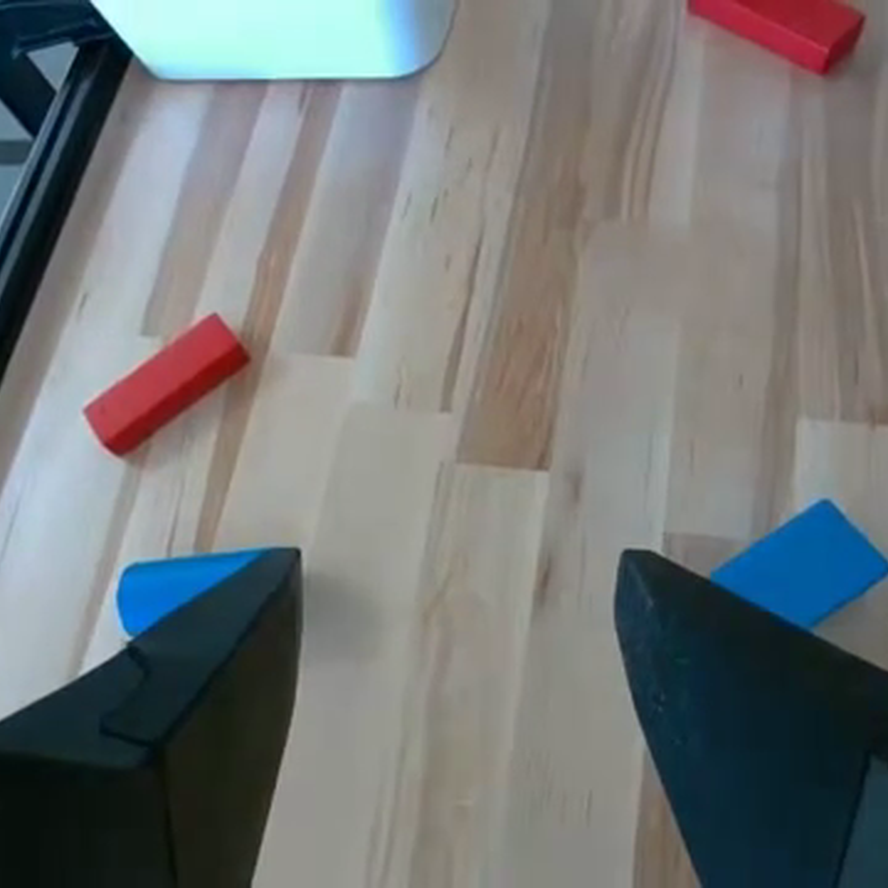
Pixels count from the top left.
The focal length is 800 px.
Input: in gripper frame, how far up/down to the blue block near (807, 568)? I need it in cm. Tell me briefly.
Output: It's 6.3 centimetres down.
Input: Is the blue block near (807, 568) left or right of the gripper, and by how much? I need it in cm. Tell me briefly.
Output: Close to 11.6 centimetres to the right.
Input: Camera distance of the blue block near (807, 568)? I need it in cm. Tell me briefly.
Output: Depth: 24.6 centimetres.
